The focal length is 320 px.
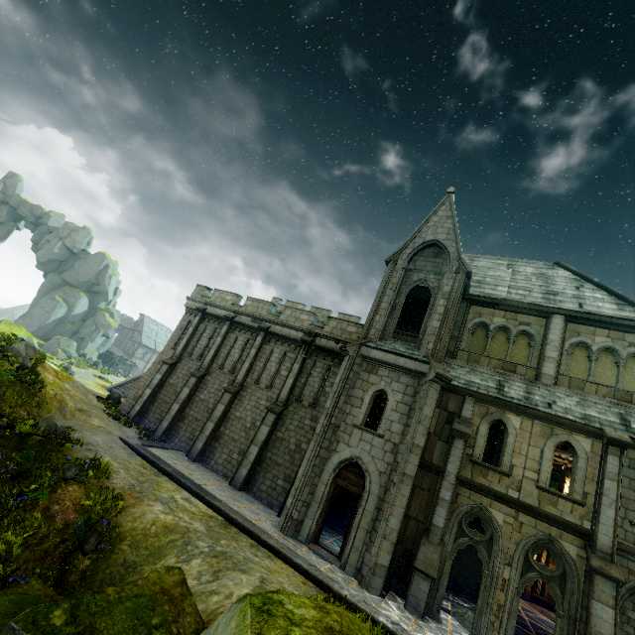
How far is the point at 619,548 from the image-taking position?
10.4m

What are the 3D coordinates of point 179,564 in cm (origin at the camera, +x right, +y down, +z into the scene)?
(-388, 692, 891)

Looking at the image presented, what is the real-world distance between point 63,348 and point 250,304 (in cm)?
4225

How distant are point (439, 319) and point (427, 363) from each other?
2.36 meters

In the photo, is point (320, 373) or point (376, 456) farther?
point (320, 373)

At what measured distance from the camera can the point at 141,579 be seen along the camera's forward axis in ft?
20.6

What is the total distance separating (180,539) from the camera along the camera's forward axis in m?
9.86

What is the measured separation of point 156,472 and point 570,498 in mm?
16472

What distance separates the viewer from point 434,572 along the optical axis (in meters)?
11.2

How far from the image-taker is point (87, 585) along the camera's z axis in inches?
324

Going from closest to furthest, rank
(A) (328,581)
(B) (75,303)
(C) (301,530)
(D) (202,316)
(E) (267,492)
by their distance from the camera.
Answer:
(A) (328,581)
(C) (301,530)
(E) (267,492)
(D) (202,316)
(B) (75,303)

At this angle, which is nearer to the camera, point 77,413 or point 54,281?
point 77,413

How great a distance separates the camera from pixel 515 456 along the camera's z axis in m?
12.6

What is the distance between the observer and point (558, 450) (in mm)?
20797

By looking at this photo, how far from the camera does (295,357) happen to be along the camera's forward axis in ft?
64.9

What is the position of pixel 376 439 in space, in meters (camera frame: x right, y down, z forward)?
(2.58, 5.31, 13.88)

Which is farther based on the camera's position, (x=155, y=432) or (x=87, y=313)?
(x=87, y=313)

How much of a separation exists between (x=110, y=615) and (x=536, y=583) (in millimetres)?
26279

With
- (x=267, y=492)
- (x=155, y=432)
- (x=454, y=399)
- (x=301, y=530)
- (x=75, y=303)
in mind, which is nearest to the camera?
(x=301, y=530)

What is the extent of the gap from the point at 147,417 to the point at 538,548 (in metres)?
21.8

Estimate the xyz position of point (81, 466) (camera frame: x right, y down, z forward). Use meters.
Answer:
(-8.14, 5.16, 10.96)

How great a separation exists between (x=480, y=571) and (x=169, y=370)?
69.7 ft

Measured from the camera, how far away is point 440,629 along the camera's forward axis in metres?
10.8
